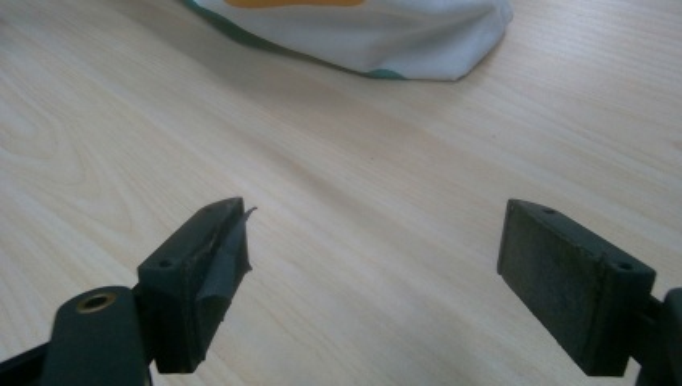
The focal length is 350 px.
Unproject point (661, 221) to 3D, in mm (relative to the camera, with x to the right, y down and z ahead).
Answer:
(137, 12, 147)

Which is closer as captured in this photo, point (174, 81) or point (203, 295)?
point (203, 295)

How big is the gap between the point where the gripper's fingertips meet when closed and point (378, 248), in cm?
3.9

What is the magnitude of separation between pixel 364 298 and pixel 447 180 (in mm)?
68

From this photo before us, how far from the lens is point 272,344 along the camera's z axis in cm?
12.7

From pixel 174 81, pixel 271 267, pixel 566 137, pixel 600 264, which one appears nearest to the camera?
pixel 600 264

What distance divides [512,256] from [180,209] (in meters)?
0.140

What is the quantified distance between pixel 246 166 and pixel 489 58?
157 millimetres

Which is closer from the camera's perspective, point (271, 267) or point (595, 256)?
point (595, 256)

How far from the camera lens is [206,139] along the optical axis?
188mm

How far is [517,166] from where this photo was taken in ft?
0.545

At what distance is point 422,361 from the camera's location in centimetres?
12.2

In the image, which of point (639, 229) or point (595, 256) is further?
point (639, 229)

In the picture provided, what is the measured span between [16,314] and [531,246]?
0.191m

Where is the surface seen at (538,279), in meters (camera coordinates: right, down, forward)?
(0.048, 0.021, 0.084)

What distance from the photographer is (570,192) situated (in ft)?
0.515

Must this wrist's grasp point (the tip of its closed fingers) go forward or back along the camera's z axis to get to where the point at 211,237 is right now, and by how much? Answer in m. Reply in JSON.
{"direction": "back", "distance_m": 0.038}

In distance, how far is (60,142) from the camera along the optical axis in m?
0.195

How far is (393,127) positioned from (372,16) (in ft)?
0.184

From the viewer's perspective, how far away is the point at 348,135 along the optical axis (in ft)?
0.599

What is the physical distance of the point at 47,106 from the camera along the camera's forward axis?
0.212m

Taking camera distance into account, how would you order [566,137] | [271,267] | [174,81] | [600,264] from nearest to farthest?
[600,264] → [271,267] → [566,137] → [174,81]

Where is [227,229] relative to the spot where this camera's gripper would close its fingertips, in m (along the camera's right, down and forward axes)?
(-0.035, 0.000, -0.030)

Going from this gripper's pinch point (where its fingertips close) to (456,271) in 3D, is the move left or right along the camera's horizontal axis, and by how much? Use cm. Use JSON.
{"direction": "right", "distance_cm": 3.8}

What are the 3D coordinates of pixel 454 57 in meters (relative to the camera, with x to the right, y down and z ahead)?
(0.063, -0.075, 0.190)

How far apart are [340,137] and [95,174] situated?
0.422 feet

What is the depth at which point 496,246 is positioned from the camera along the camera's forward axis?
144 millimetres
